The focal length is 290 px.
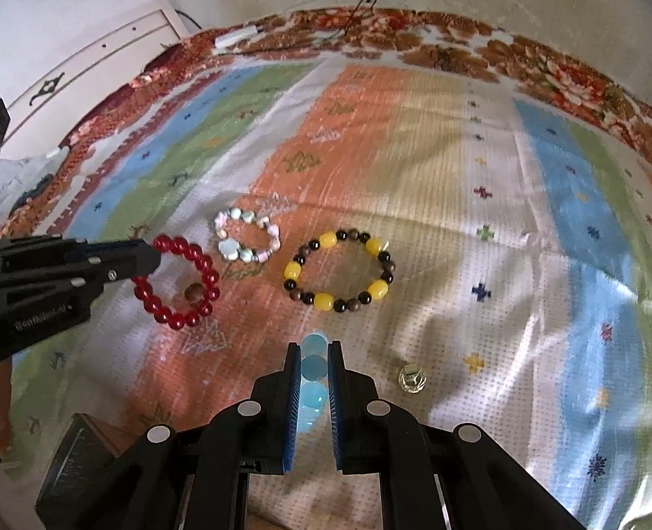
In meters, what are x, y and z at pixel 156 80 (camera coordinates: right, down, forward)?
(-0.481, -0.545, 0.621)

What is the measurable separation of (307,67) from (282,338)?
1.767 ft

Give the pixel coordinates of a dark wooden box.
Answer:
[76, 453]

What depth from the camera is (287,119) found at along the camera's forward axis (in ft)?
1.219

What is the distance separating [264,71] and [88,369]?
1.980 ft

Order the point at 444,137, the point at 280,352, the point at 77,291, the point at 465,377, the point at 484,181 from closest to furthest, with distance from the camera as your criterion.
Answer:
1. the point at 77,291
2. the point at 465,377
3. the point at 280,352
4. the point at 484,181
5. the point at 444,137

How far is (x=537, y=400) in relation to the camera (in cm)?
14.7

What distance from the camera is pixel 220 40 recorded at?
27.77 inches

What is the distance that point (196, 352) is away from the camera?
196 millimetres

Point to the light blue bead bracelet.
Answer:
(313, 377)

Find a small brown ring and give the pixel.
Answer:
(193, 293)

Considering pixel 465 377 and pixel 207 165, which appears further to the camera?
pixel 207 165

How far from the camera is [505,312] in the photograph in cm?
18.8

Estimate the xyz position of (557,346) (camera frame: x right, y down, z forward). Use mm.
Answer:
(177, 58, 165)

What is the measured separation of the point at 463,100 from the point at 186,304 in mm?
476

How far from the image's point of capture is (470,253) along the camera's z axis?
219mm

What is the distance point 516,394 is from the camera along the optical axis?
0.153 meters

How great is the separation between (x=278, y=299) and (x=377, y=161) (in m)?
0.182

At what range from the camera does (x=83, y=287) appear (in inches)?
3.74

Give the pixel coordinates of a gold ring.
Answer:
[411,378]

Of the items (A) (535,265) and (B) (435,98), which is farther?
(B) (435,98)
